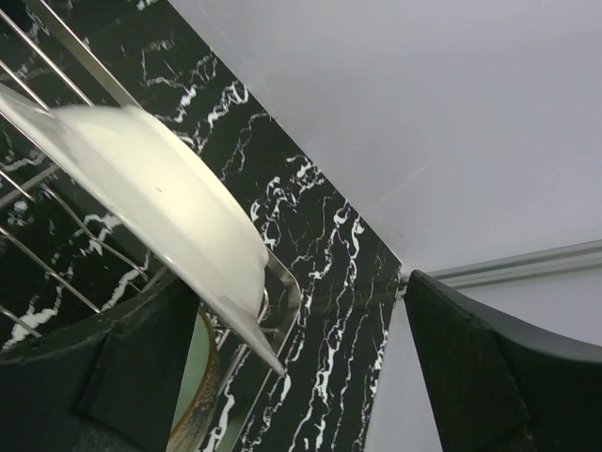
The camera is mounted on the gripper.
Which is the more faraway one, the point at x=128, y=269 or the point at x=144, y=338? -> The point at x=128, y=269
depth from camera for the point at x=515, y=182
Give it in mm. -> 440mm
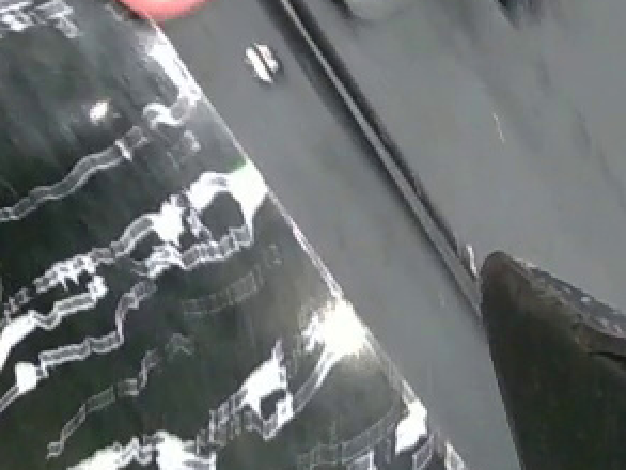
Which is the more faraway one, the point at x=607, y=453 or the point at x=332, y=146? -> The point at x=332, y=146
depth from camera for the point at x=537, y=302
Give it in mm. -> 129mm
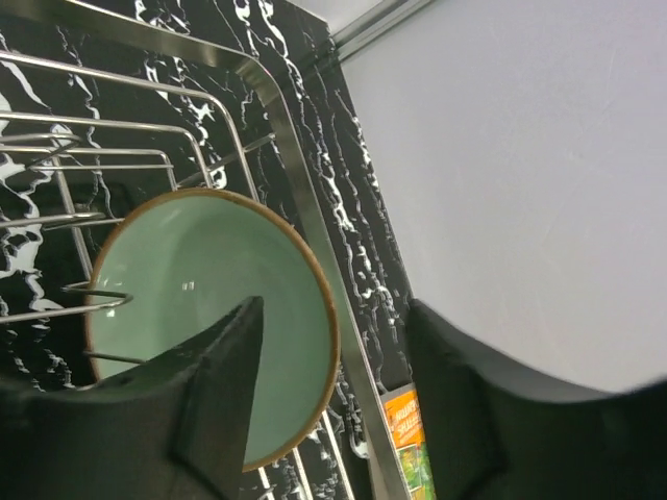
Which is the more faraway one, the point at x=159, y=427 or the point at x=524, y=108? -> The point at x=524, y=108
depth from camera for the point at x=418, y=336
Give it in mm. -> 125mm
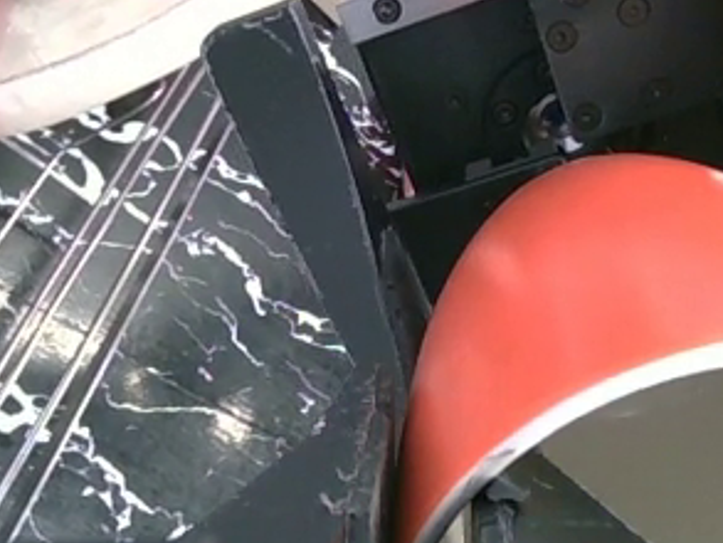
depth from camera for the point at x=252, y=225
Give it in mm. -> 558mm
